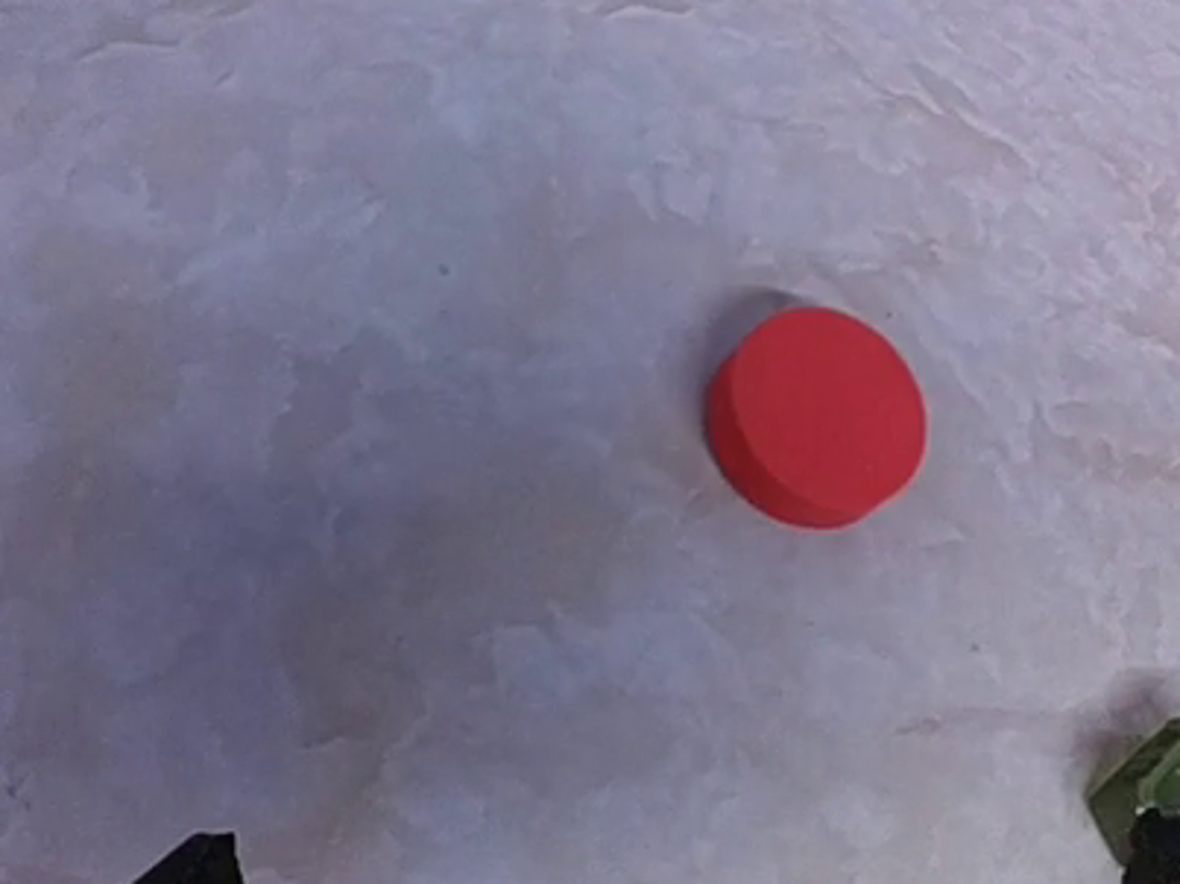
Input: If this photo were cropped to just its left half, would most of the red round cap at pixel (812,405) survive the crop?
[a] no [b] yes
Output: [a] no
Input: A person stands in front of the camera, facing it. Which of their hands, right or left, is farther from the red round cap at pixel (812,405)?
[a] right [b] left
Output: [a] right
